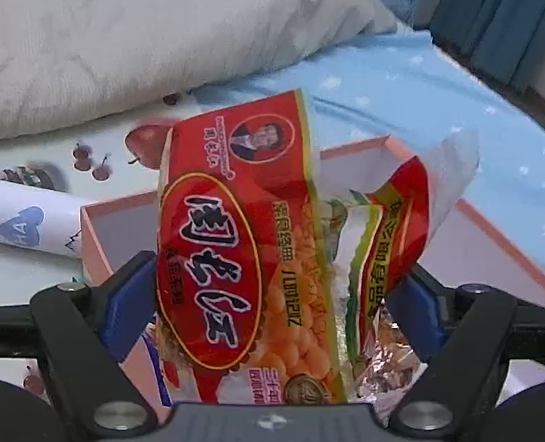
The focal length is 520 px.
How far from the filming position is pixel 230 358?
13.1cm

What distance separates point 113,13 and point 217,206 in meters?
0.611

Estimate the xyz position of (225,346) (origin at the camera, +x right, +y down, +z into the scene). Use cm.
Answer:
(-1.2, 3.3, 13.2)

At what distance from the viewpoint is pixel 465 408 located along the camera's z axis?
0.215ft

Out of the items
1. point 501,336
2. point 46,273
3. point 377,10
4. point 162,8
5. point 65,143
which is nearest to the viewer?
point 501,336

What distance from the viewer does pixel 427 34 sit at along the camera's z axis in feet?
3.308

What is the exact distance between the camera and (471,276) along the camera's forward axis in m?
0.498

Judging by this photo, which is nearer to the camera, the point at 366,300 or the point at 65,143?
the point at 366,300

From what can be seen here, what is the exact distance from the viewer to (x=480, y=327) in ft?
0.290

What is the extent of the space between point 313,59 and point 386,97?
144 mm

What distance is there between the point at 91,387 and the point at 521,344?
0.262ft

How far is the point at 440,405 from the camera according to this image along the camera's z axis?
0.067 metres

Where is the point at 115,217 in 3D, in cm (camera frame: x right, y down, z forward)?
(-12.4, -0.1, 39.6)

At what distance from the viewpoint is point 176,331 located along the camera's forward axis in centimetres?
13.6

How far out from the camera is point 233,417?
0.214 feet

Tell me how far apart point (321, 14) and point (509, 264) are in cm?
55.1

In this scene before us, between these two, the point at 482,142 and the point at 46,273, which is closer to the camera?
the point at 46,273

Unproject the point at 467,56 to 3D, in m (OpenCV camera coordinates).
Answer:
(1.006, -0.819, 2.415)

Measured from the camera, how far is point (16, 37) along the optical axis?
1.850 feet

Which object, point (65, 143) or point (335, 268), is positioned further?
point (65, 143)

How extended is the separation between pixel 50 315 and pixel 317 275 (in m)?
0.066

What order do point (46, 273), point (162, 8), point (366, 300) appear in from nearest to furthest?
point (366, 300), point (46, 273), point (162, 8)
